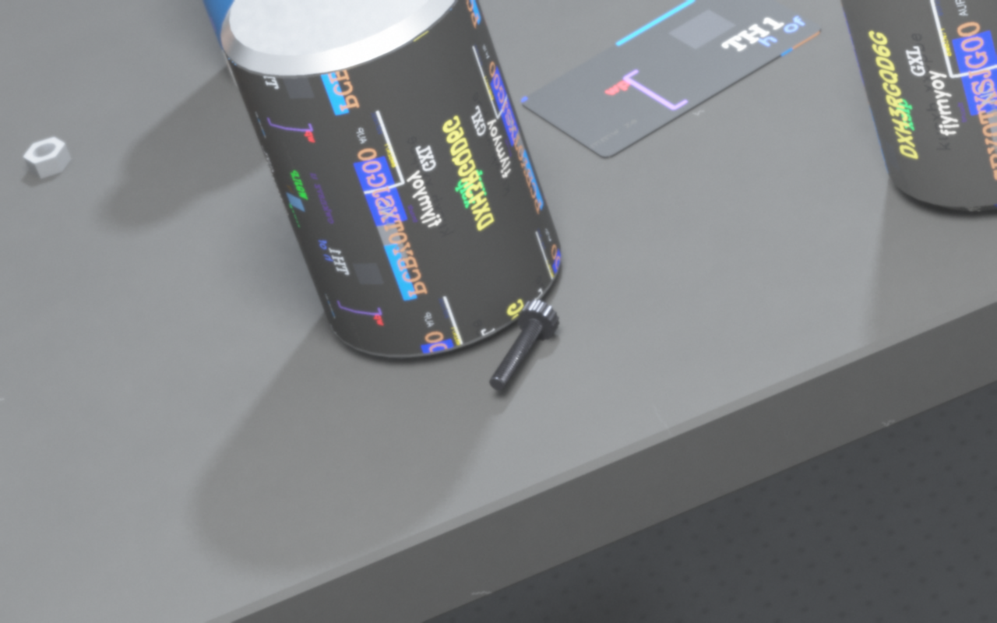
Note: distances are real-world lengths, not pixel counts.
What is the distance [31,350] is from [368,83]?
183 millimetres

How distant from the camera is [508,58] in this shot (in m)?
1.238

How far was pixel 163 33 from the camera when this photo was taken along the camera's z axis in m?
1.318

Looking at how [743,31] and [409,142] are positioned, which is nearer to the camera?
[409,142]

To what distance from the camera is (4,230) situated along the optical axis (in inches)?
48.85

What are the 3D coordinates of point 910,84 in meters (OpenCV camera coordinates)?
(0.117, -0.065, 1.067)

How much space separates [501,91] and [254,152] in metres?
0.167

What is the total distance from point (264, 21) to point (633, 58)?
17.8 centimetres

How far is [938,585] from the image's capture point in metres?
2.425

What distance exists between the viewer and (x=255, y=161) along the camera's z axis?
1231 mm

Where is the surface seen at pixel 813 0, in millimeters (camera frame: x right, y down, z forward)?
(102, -101, 1213)

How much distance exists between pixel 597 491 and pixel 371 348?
97 millimetres

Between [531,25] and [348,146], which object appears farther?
[531,25]

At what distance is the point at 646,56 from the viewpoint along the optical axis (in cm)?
121.3

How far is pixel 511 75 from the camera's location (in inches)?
48.39

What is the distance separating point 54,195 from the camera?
1250 mm

